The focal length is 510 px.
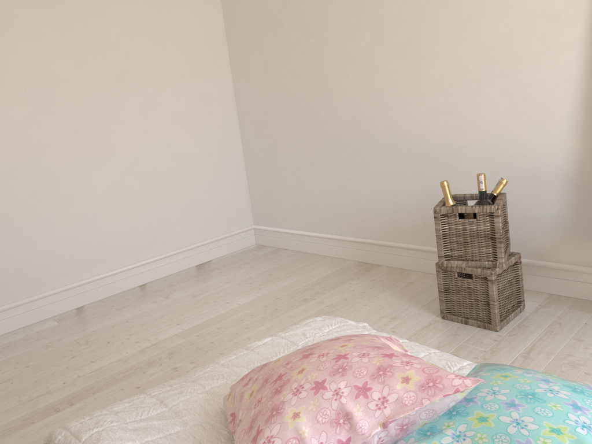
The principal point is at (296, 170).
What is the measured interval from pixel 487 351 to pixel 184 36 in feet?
9.38

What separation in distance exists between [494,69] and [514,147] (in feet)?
1.29

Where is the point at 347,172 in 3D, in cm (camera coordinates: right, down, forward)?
(33, 1, 329)

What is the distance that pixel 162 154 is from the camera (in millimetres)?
3587

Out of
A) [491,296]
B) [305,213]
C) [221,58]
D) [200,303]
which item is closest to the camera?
[491,296]

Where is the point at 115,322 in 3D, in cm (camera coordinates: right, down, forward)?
(-101, 85, 284)

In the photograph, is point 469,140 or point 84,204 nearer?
point 469,140

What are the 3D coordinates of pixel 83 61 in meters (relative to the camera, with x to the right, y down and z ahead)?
(-1.34, -0.69, 3.21)

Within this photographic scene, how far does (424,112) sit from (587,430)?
2.32 meters

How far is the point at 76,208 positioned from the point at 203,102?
1.19 metres

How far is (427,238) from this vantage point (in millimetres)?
2940

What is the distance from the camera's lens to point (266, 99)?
3747mm

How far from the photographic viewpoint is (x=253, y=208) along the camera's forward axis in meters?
4.10

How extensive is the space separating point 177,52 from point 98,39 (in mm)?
566

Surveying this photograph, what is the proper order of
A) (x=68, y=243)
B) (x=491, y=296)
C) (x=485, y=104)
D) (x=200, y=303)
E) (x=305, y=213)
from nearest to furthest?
(x=491, y=296)
(x=485, y=104)
(x=200, y=303)
(x=68, y=243)
(x=305, y=213)

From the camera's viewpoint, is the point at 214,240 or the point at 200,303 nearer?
the point at 200,303

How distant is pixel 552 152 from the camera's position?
2.35 meters

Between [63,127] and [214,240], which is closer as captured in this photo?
[63,127]

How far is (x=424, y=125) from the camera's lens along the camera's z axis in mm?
2820

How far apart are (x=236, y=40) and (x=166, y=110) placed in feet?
2.54

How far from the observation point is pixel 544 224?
2438 mm

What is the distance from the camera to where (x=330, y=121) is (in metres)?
3.32

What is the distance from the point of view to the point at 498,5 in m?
2.41
